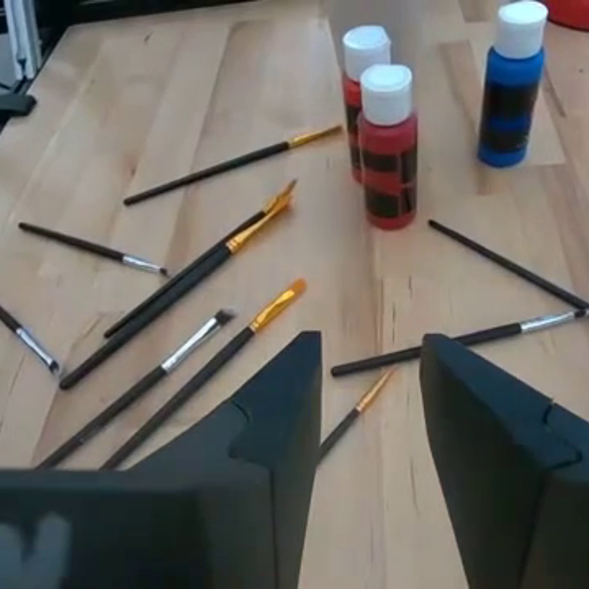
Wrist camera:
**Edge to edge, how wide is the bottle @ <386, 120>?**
approx. 3.1cm

